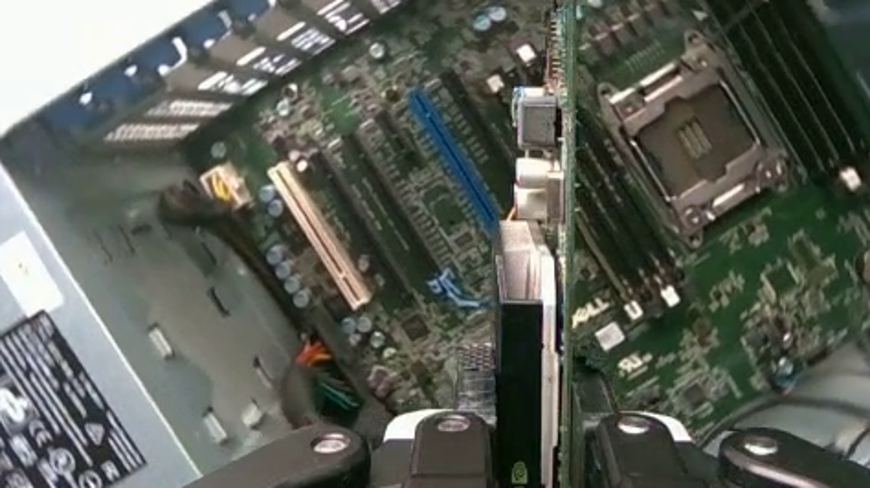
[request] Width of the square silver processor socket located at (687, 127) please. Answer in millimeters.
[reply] 75 millimeters
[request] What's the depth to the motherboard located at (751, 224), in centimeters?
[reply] 39.4 centimeters
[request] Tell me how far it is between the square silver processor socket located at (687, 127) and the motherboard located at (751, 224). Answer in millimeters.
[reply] 64 millimeters
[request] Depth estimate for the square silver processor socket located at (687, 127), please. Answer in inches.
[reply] 15.4 inches
